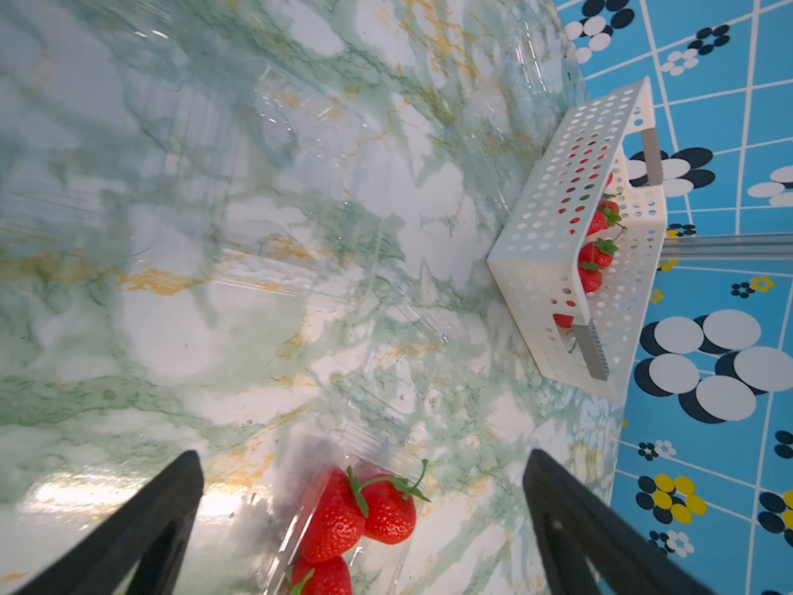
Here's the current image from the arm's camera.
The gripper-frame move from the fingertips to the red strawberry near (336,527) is 1.2 cm left, 12.4 cm down and 5.2 cm forward.
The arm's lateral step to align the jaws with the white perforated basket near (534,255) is 15.7 cm right.
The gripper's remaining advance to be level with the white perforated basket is 21.1 cm.
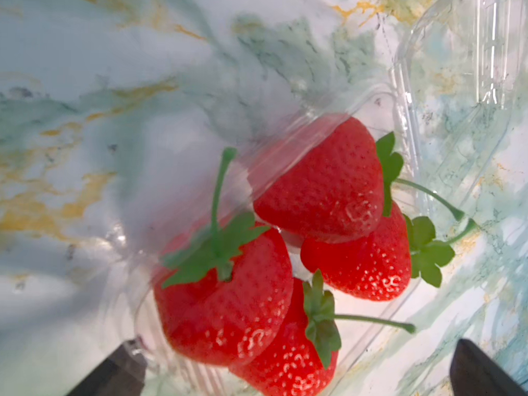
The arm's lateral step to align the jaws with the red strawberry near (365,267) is 2.8 cm right.
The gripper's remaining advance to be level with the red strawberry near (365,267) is 3.6 cm.
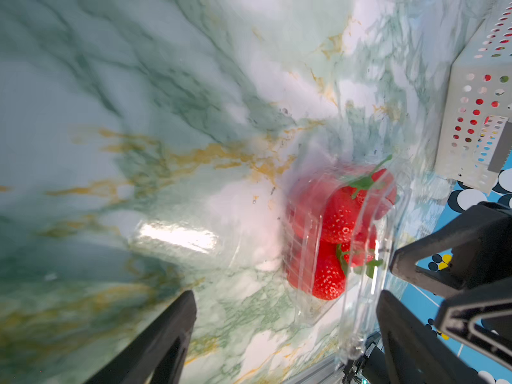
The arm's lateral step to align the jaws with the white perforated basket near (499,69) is 23.9 cm right.
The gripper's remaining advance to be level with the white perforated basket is 19.9 cm.
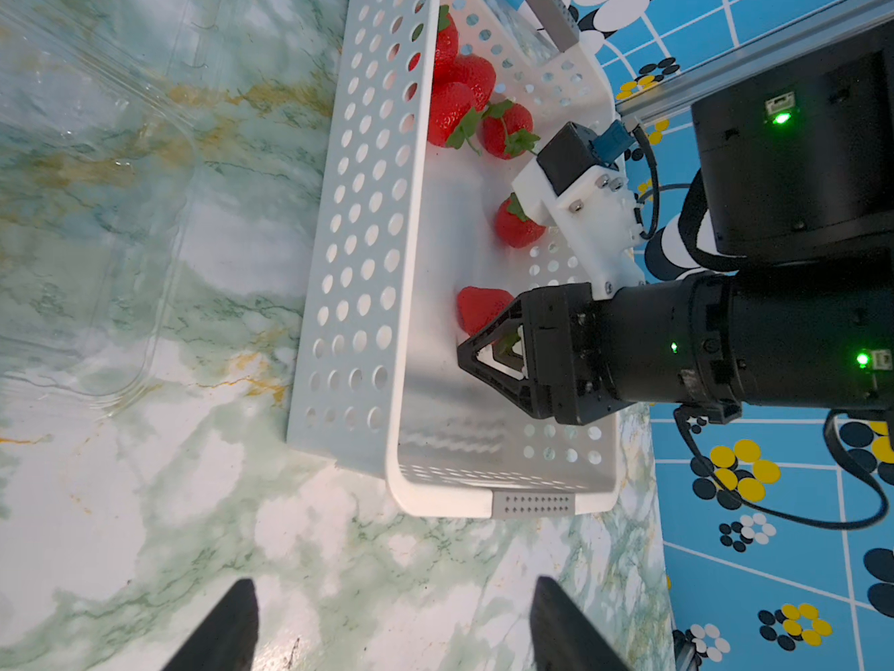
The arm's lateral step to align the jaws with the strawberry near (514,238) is 9.9 cm right.
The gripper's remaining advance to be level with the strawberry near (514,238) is 28.1 cm.
